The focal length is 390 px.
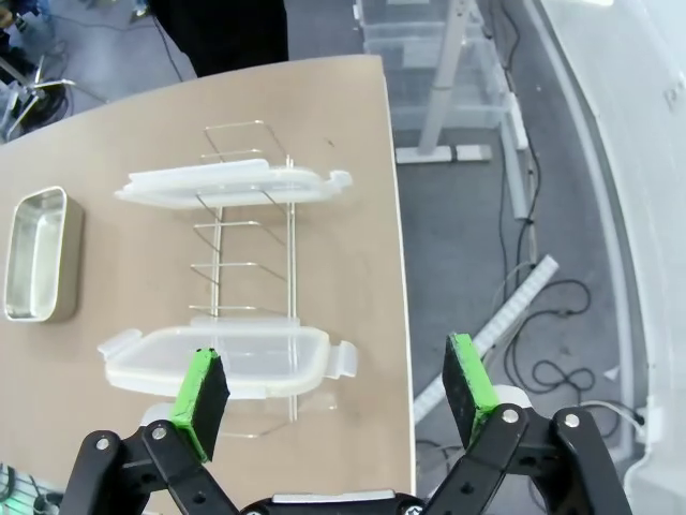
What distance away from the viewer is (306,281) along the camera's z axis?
0.44m

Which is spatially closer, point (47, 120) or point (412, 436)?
point (412, 436)

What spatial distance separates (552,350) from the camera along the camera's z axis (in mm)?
1297

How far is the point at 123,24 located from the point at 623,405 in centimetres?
320.7

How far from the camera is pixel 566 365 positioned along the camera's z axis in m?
1.27

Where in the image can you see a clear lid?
(263,356)

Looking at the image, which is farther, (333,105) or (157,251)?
(333,105)

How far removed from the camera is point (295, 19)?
1658mm

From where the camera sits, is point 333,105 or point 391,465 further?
point 333,105

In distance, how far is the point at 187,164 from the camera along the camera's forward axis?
1.607 feet

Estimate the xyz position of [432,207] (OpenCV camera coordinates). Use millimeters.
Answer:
(337, -218, 1498)

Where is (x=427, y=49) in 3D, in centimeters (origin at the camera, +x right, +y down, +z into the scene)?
(36.4, -96.5, 156.5)

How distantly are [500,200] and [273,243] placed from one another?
127.9 cm

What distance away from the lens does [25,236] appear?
475 millimetres

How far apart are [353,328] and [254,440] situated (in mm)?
168

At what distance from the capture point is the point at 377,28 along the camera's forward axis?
1.61m

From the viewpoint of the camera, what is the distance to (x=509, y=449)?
79 millimetres

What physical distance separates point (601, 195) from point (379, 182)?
1.31m

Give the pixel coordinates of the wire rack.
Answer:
(241, 248)
